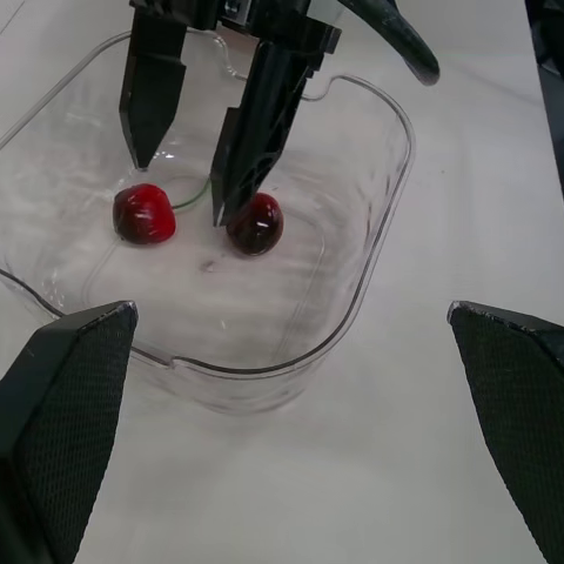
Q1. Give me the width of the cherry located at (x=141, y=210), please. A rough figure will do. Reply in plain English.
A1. Around 3 cm, I'd say.

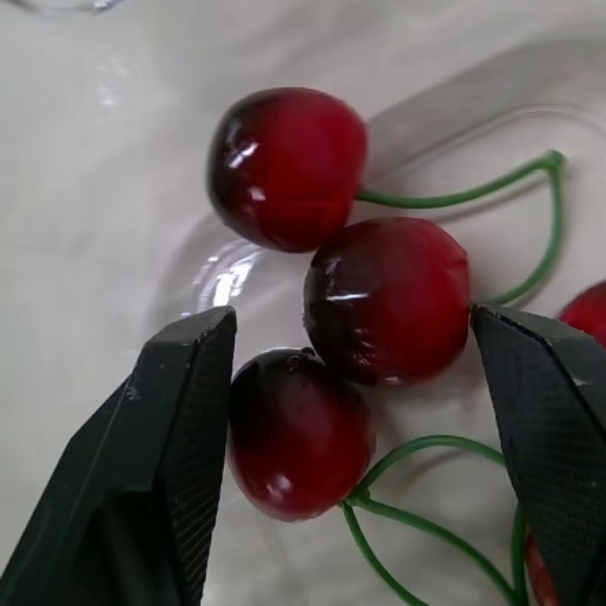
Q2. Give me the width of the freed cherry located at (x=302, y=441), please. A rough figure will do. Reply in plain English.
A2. Around 3 cm, I'd say.

